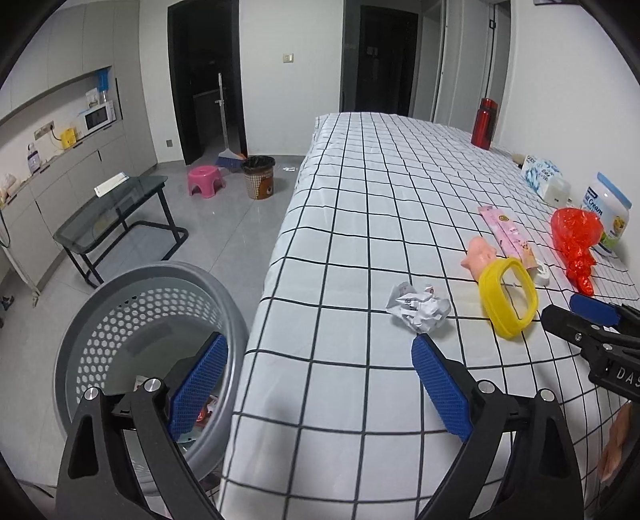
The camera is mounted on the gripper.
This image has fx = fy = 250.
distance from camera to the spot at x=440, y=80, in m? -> 1.644 meters
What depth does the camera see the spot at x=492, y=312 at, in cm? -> 16.6 centimeters
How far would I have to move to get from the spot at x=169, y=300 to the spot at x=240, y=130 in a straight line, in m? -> 2.340 meters
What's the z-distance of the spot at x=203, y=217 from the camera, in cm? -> 158.3 centimeters
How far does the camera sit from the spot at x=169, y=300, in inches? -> 11.3 inches
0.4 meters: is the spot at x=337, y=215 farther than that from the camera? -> no
